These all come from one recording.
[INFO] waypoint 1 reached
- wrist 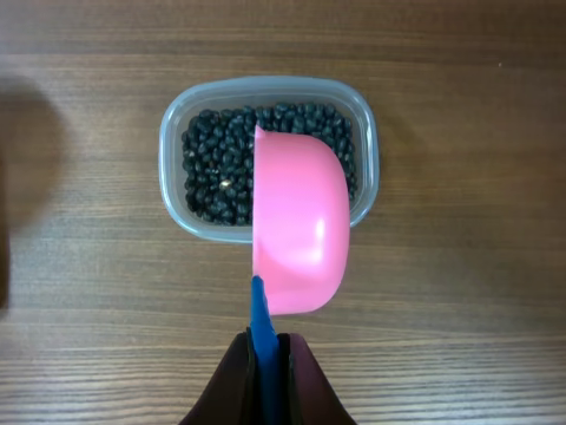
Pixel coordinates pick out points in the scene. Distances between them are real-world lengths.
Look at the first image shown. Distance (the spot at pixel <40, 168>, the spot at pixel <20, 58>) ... 10.4 cm
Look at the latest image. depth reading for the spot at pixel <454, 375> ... 35.9 cm
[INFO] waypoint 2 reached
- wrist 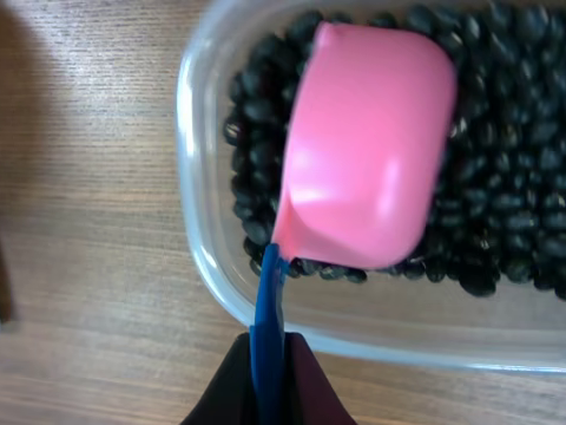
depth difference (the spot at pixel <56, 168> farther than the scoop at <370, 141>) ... 9.4 cm
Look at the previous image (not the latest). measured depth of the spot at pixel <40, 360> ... 34.0 cm
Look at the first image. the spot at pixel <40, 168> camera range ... 34.3 cm
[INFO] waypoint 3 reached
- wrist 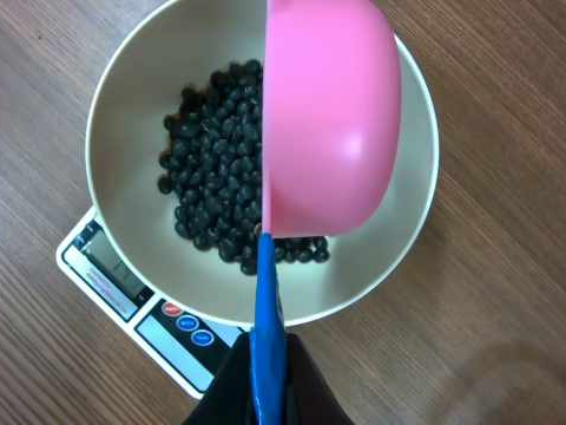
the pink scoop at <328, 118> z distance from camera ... 10.7 cm
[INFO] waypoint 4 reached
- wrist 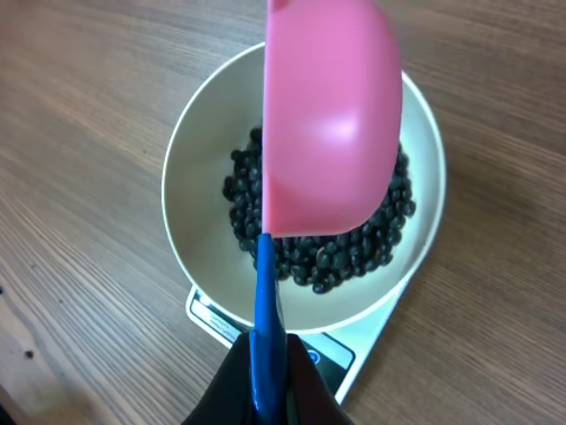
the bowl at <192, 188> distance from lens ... 26.3 cm
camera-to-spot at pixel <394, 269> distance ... 22.3 cm
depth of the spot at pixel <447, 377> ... 27.0 cm
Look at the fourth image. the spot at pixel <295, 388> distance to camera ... 6.5 cm
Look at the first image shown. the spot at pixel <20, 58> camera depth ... 34.4 cm
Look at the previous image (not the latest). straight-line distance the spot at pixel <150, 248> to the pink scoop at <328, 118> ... 13.3 cm
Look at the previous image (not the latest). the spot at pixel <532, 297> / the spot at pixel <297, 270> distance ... 18.5 cm
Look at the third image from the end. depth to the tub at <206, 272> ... 12.3 cm
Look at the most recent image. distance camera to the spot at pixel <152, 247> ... 37.6 cm
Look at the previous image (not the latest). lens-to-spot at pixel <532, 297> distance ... 28.5 cm
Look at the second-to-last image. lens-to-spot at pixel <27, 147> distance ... 28.1 cm
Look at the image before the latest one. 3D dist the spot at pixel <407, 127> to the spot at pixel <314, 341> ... 16.8 cm
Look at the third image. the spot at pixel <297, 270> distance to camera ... 23.0 cm
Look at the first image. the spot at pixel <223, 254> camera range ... 35.1 cm
